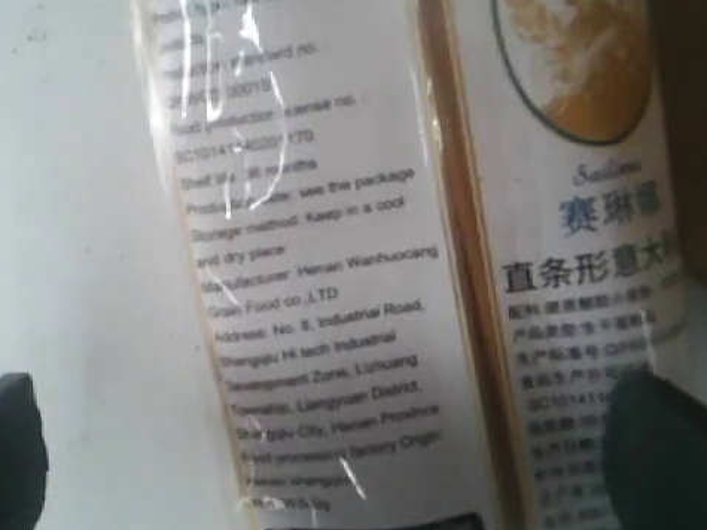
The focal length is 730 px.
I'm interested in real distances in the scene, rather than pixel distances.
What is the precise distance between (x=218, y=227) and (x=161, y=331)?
0.036m

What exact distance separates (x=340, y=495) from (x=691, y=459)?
0.189 ft

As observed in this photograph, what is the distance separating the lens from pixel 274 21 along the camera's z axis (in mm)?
116

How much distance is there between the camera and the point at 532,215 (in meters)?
0.122

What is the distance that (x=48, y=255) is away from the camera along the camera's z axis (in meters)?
0.143

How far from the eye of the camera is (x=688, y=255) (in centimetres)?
14.9

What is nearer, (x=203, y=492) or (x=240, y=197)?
(x=240, y=197)

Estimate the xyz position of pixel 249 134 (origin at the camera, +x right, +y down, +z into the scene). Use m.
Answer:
(-0.017, -0.022, 0.120)

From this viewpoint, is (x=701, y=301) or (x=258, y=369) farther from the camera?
(x=701, y=301)

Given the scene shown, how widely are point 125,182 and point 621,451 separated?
10.1 cm

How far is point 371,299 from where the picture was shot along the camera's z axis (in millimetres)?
126

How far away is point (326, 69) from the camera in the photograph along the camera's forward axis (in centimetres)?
11.8

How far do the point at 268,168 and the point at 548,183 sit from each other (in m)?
0.046

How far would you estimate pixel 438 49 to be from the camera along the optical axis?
0.117 m

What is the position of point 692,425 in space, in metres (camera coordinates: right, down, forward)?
(0.044, 0.021, 0.100)

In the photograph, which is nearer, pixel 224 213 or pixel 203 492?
pixel 224 213

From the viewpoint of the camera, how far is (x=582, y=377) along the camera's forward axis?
127 mm

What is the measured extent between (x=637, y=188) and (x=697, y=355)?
0.053m

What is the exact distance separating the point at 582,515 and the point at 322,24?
9.4 centimetres

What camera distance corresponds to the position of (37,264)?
0.142 meters

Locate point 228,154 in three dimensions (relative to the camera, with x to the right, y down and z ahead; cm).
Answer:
(-2.1, -1.9, 12.2)
